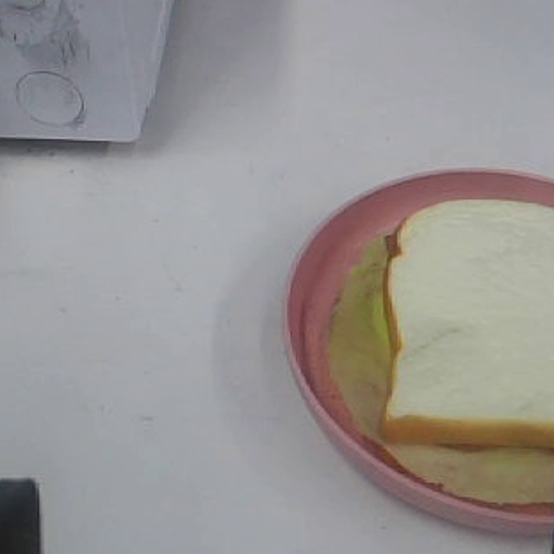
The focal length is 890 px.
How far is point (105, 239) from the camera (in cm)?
49.4
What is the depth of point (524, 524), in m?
0.37
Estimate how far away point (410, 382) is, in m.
0.38
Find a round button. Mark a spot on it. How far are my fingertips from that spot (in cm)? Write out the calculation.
Where the fingertips would meet: pixel (302, 543), depth ≈ 12.0 cm
Round button: pixel (48, 97), depth ≈ 49.4 cm
Ahead = object depth - fingertip depth = 49.4 - 12.0 = 37.4 cm
Right of the fingertips ≈ -13.9 cm
Down from the fingertips ≈ -15.0 cm
Distance = √(ahead² + right² + down²) = √(37.4² + (-13.9)² + (-15.0)²) = 42.6 cm
